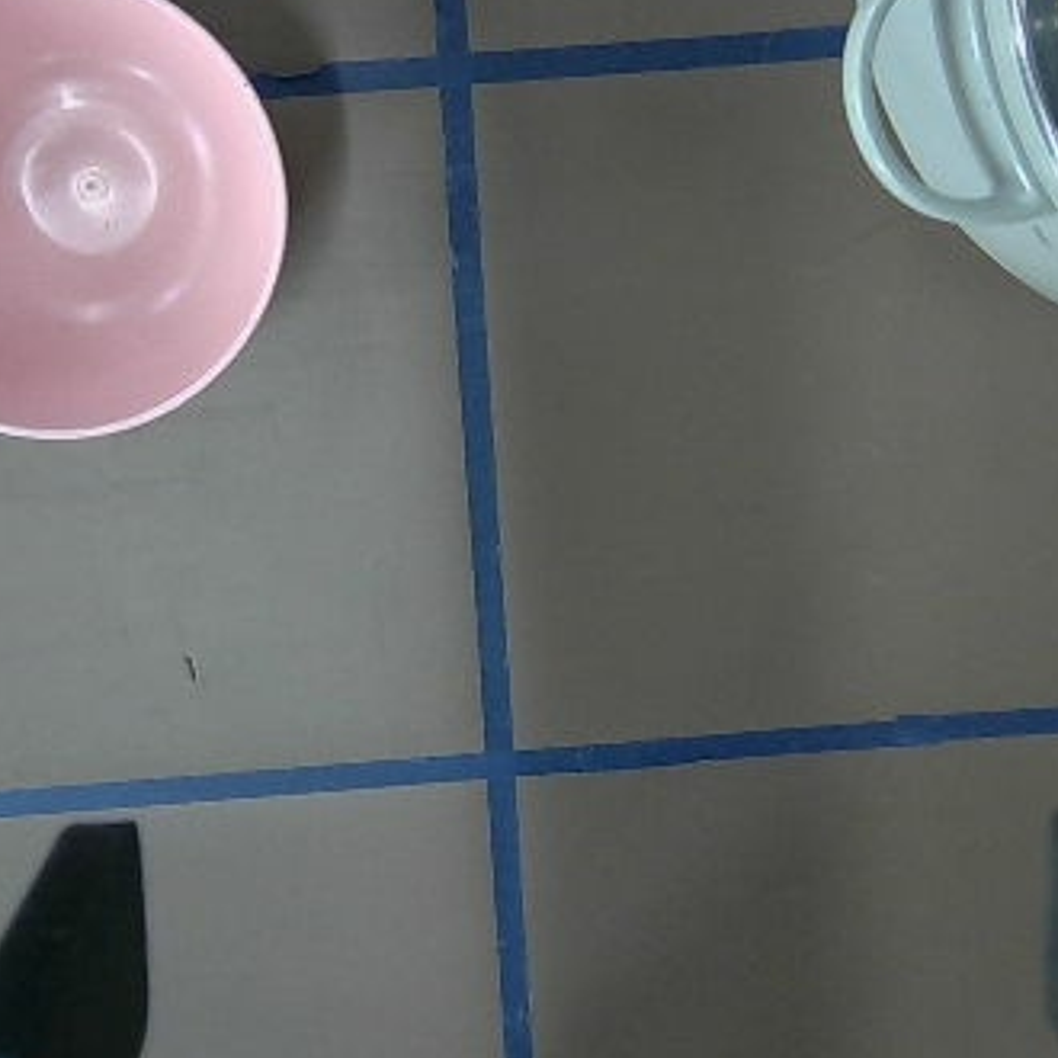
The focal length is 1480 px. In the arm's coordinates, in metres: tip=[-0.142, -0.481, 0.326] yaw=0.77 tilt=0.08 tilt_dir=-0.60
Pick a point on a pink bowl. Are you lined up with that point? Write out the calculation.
Pink bowl: pixel (46, 171)
Going straight down, the gripper lands at: (491, 309)
Gap right in the picture: about -0.139 m
Gap up in the picture: about 0.048 m
Picture right, in the arm's axes = (cos(yaw), sin(yaw)) = (cos(0.77), sin(0.77)) = (0.718, 0.696)
Picture up, in the arm's axes = (-sin(yaw), cos(yaw)) = (-0.696, 0.718)
Move = gap right * picture right + gap up * picture up = -0.139 * (0.718, 0.696) + 0.048 * (-0.696, 0.718) = (-0.133, -0.062) m
Goal = tip + move = (-0.142, -0.481) + (-0.133, -0.062) = (-0.275, -0.543) m
Distance to move = sqrt((-0.133)^2 + (-0.062)^2) = 0.147 m
Lined up (within 0.02 m)? 0.147 >= 0.02, so no
